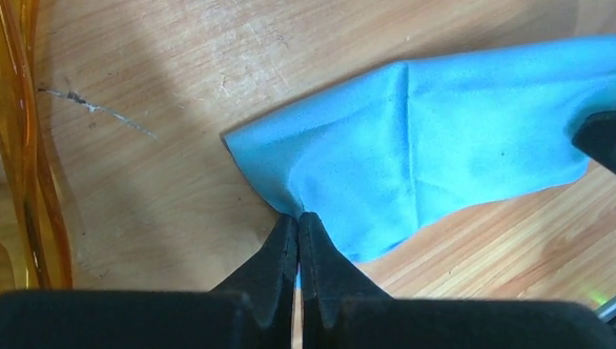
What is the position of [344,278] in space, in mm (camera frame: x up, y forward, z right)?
(-20, 90, 7)

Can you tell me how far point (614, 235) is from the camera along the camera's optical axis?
24.4cm

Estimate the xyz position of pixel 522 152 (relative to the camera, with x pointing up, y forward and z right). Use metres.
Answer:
(0.008, 0.168, 0.079)

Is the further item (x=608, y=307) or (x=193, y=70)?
(x=608, y=307)

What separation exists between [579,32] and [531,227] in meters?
0.088

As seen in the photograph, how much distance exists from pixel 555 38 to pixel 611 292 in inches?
7.03

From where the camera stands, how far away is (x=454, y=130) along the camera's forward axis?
0.158m

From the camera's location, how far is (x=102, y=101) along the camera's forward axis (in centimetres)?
11.5

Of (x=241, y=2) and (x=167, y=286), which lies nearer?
(x=241, y=2)

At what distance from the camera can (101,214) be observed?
0.127 m

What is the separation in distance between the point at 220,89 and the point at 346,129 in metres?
0.042

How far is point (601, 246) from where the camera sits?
0.798 feet

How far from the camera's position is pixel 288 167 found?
0.460 ft

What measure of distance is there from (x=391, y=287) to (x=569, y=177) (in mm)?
83

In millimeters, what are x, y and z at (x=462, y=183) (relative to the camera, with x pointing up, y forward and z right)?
(-3, 170, 58)

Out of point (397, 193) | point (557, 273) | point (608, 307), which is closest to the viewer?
point (397, 193)

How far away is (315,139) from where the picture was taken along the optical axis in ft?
0.464

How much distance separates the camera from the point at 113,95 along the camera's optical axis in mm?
116

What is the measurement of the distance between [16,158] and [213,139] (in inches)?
1.96

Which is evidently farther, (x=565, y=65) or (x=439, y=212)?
(x=439, y=212)

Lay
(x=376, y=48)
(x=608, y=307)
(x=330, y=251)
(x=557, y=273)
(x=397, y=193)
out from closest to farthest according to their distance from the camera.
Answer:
(x=330, y=251), (x=376, y=48), (x=397, y=193), (x=557, y=273), (x=608, y=307)

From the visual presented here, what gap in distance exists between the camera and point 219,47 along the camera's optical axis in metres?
0.122

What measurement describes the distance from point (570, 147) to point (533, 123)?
0.067 feet
